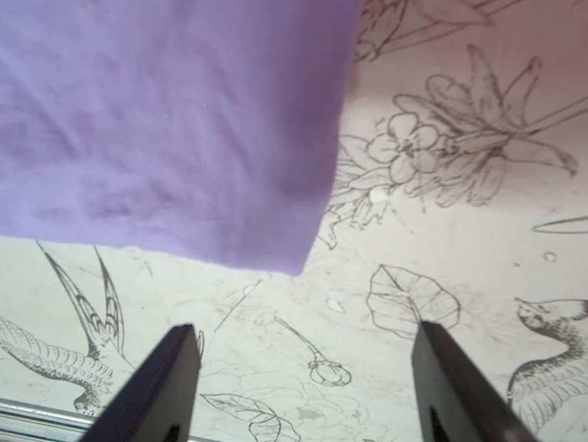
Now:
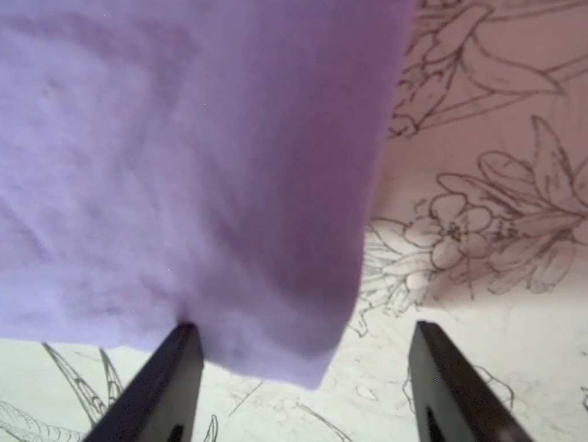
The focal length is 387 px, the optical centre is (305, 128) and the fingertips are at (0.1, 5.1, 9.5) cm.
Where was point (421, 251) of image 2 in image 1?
[381, 166]
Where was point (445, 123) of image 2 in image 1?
[400, 49]
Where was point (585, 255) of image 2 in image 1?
[514, 171]
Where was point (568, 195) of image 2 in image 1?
[499, 115]
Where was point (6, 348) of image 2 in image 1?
[15, 265]
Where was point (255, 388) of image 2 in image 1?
[238, 303]
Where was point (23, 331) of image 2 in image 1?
[46, 227]
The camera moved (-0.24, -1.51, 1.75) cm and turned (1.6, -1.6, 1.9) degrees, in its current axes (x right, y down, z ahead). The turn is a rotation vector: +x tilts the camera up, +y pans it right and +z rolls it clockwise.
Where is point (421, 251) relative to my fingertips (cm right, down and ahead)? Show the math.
In image 1: (381, 166)
Lens distortion: small
With the camera's turn undone = (381, 166) rotated by (-1.6, 1.6, -1.9) degrees = (394, 174)
Disparity in y = 174 - 251 = -77 px
Pixels from centre = 174 - 128 = 46 px
Depth = (focal length * move down - pixels from centre * move ahead) / disparity = (387 * (-1.51) - 46 * 1.75) / (-77) = (-584.37 - 80.5) / (-77) = -664.87 / (-77) = 8.6 cm
Right of the camera = (x - centre x) * depth / focal length = (421 - 305) * 8.6 / 387 = 2.6 cm
Down from the camera = (y - centre y) * depth / focal length = (251 - 128) * 8.6 / 387 = 2.7 cm
From the fingertips = (right, down, depth) - fingertips = (2.6, 2.7, 8.6) - (0.1, 5.1, 9.5) = (2.5, -2.4, -0.9) cm
Would closing now pinch that exact spot? no
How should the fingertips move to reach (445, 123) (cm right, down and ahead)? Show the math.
In image 1: (400, 49)
Lens distortion: small, but non-square pixels can throw off triangulation
Depth ≈ 7.6 cm
Right of the camera = (x - centre x) * depth / focal length = (445 - 305) * 7.6 / 387 = 2.7 cm
Down from the camera = (y - centre y) * depth / focal length = (123 - 128) * 7.6 / 387 = -0.1 cm
From the fingertips = (right, down, depth) - fingertips = (2.7, -0.1, 7.6) - (0.1, 5.1, 9.5) = (2.6, -5.2, -1.9) cm
Would closing now pinch that exact spot? no
